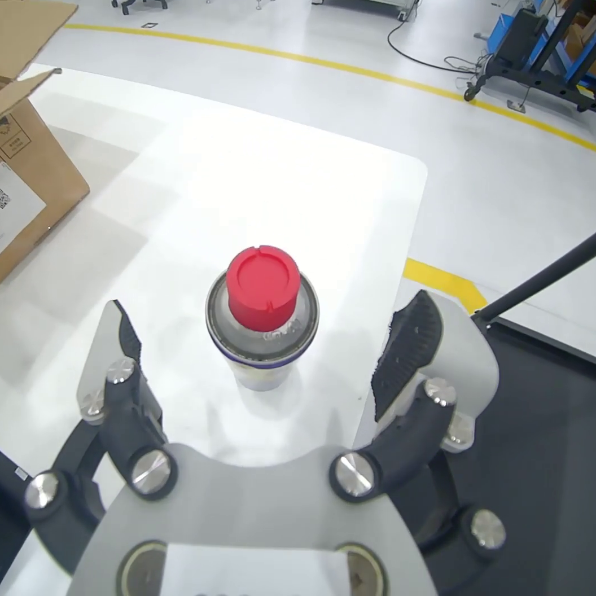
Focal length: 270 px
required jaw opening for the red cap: 1.2 inches
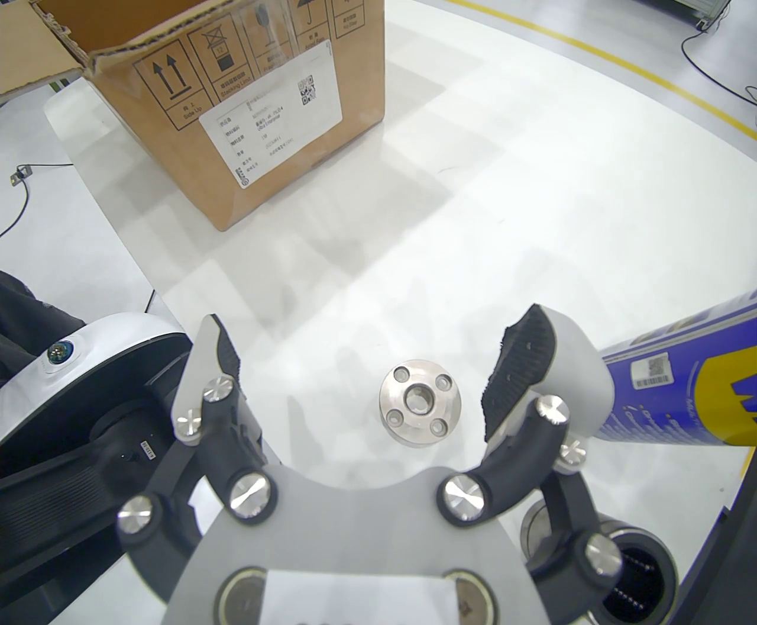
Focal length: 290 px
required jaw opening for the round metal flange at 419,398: 2.3 inches
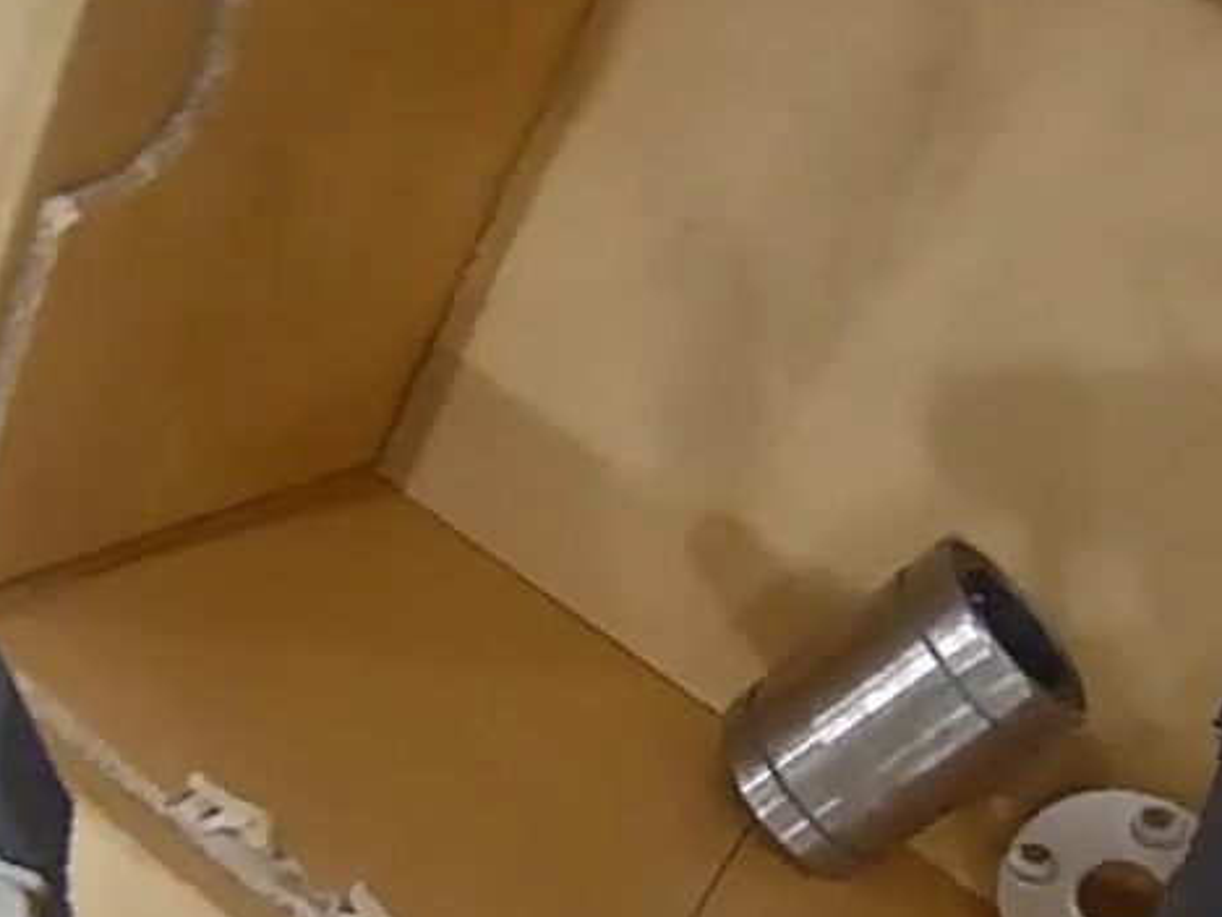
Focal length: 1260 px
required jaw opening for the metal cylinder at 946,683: 1.8 inches
